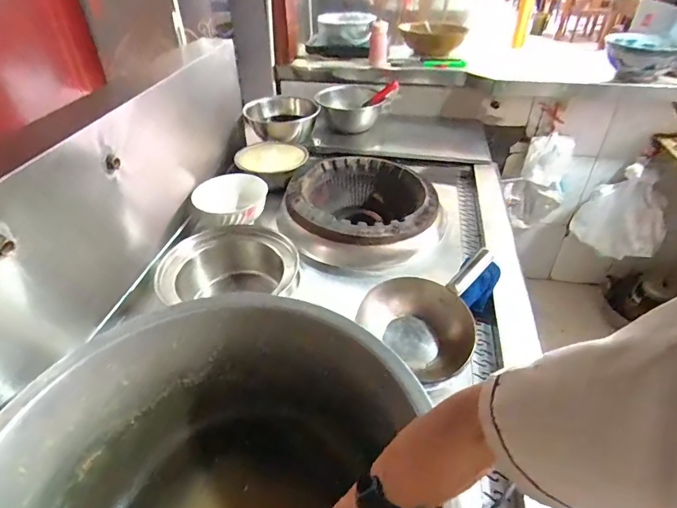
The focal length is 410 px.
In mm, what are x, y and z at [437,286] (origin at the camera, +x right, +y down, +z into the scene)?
(184, 61, 769)

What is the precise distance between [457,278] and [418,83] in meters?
1.250

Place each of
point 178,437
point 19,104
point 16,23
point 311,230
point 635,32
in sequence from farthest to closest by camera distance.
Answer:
point 19,104 > point 16,23 > point 635,32 > point 311,230 > point 178,437

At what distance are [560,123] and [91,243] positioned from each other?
1743mm

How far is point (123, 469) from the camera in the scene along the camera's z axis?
68.0 centimetres

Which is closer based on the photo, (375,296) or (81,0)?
(375,296)

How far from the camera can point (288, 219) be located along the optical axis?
43.00 inches

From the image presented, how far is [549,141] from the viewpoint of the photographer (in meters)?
1.739

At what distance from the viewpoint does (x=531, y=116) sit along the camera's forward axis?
66.00 inches

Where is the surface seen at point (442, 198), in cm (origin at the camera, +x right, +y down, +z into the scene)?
(31.5, -16.7, 124.1)

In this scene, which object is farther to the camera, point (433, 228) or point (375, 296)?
point (433, 228)

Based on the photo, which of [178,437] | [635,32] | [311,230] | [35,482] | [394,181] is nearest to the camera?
[35,482]

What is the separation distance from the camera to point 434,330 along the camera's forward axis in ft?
2.535

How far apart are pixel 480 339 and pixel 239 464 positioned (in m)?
0.509

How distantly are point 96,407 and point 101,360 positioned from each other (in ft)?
0.237

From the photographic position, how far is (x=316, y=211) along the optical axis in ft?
3.398

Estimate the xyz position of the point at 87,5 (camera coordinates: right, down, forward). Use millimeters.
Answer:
(-1155, -1145, 1896)

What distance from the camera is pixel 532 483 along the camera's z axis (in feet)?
1.061

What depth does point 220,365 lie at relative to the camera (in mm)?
734

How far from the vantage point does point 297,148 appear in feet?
4.473

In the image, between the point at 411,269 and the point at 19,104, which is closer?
the point at 411,269

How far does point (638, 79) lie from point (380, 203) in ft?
3.314

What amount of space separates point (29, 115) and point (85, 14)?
0.566 m
